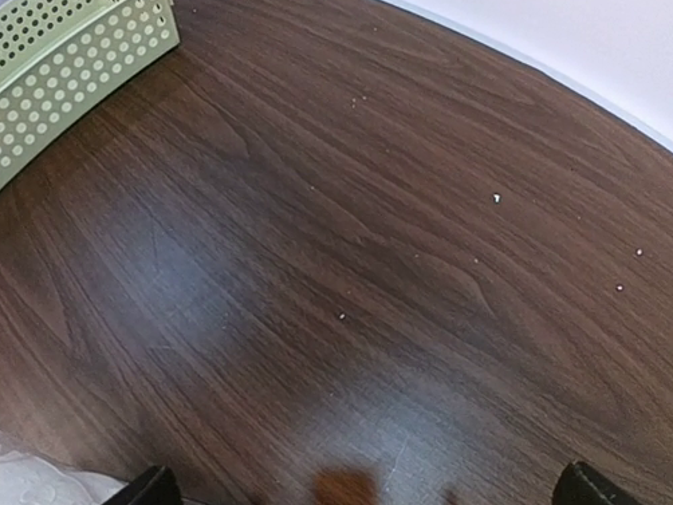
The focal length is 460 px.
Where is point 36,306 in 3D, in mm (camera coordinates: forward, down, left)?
(279, 38, 217)

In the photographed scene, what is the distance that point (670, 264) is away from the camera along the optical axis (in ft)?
0.87

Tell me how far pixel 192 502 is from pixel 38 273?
203 mm

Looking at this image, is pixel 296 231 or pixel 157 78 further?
pixel 157 78

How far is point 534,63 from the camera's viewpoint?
39.5cm

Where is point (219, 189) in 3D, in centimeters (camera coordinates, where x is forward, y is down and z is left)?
(31.7, -4.5, 8.4)

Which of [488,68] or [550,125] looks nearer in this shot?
[550,125]

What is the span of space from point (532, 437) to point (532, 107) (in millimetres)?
263

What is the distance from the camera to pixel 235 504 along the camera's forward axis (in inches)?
8.43

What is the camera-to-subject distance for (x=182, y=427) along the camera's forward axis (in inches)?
9.30

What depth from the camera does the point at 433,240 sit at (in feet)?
0.94

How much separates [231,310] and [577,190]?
25.6cm

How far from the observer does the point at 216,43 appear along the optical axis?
41.2cm

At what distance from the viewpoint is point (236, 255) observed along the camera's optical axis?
0.949ft

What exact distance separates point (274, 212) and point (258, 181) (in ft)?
0.10

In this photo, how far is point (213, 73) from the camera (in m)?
0.39

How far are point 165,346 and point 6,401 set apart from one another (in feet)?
0.43

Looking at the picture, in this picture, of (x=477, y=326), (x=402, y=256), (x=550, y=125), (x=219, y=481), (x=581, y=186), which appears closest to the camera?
(x=219, y=481)

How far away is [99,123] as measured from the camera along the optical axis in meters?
0.37

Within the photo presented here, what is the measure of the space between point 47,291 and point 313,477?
22.6cm

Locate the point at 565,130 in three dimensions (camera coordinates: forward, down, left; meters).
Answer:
(0.332, -0.101, -0.186)

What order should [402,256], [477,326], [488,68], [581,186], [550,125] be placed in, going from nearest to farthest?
[477,326], [402,256], [581,186], [550,125], [488,68]

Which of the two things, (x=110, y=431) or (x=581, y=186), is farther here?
(x=581, y=186)
